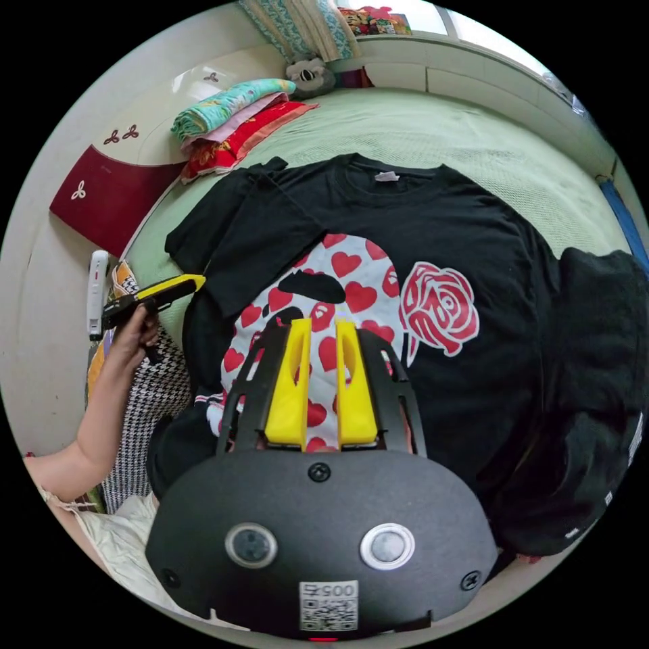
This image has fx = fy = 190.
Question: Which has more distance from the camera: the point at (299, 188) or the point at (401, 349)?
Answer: point at (299, 188)

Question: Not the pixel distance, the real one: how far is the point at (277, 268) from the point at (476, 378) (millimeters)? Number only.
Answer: 263

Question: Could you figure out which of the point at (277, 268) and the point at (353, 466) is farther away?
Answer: point at (277, 268)

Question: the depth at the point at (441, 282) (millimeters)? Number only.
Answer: 178

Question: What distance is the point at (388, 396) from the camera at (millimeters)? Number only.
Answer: 72

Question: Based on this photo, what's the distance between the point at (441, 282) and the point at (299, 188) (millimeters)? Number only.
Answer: 266

